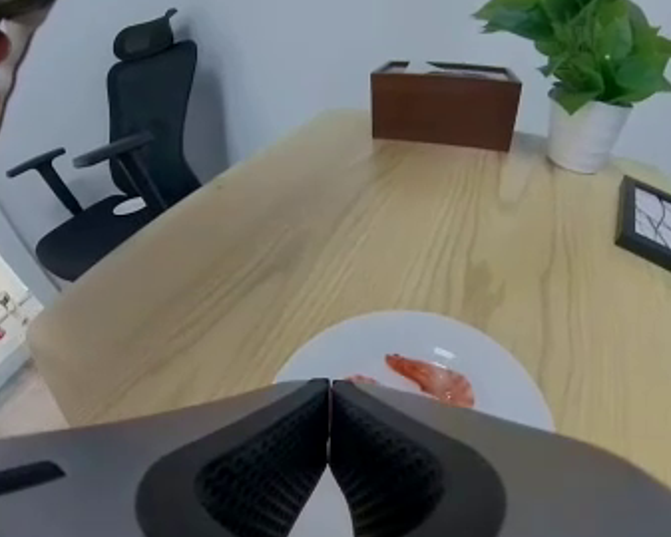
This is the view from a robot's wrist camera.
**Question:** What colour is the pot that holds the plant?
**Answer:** White

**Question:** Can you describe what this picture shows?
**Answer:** A gripper with black fingers is over a white plate with shrimp on a light wooden table, with a brown box, a potted plant and a framed picture further back and a black office chair to the left.

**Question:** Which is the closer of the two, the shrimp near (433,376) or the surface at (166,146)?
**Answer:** the shrimp near (433,376)

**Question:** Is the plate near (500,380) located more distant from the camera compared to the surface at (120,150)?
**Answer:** nope

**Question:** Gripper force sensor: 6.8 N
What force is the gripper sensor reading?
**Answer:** 6.8 N

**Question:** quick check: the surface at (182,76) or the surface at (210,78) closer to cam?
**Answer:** the surface at (182,76)

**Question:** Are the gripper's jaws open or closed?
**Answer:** Closed, with the tips together

